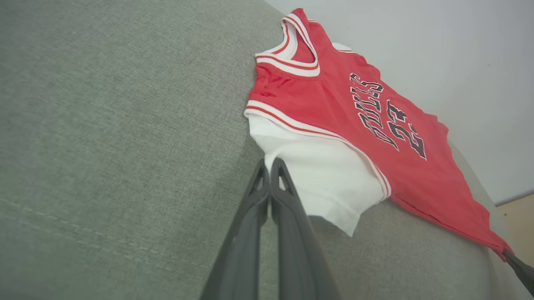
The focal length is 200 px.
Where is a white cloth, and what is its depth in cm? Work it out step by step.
Pixel: (336, 182)
Opposite edges: (250, 114), (364, 211)
Apparent span = sqrt((364 - 250)**2 + (211 - 114)**2) = 150 px
Actual span ~ 13.0 cm
Depth = focal length * actual span / apparent span = 200 * 13.0 / 150 = 17.3 cm
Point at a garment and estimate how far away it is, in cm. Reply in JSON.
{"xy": [321, 94], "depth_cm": 23.3}
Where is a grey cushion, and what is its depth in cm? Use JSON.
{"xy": [130, 154], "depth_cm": 12.6}
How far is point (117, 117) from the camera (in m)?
0.13
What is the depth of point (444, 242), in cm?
24.2
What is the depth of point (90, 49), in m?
0.14
